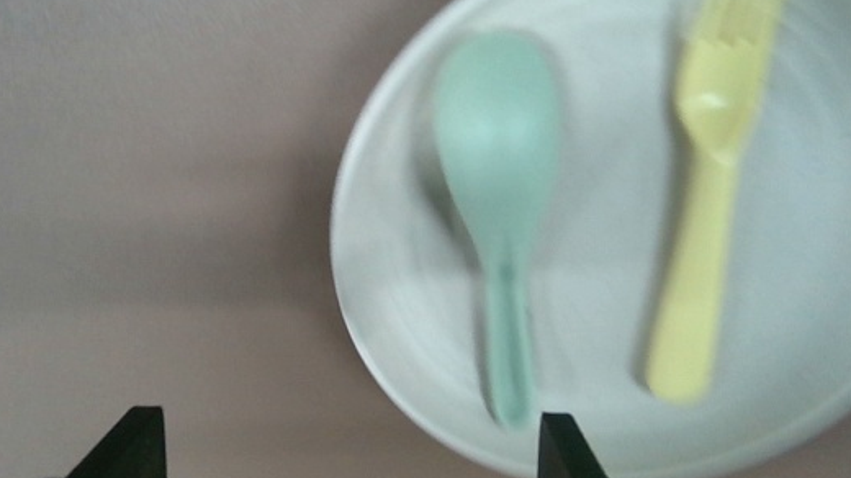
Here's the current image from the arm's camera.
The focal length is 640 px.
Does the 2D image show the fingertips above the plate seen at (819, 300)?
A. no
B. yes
A. no
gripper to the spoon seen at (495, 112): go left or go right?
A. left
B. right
B. right
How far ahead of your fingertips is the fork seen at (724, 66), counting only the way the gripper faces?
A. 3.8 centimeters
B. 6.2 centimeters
A. 3.8 centimeters
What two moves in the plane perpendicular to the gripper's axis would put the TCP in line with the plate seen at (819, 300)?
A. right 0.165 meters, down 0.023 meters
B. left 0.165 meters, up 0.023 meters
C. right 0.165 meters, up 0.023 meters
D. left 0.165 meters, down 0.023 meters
C. right 0.165 meters, up 0.023 meters
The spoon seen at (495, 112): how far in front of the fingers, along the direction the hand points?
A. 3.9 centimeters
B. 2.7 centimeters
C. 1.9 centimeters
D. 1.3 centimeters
A. 3.9 centimeters
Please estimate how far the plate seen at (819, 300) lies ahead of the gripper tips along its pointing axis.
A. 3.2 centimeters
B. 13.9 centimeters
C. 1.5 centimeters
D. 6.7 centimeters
D. 6.7 centimeters
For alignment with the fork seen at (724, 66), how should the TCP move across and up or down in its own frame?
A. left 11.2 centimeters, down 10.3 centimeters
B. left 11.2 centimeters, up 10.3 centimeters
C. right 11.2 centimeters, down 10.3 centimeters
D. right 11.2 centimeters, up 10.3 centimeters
D. right 11.2 centimeters, up 10.3 centimeters
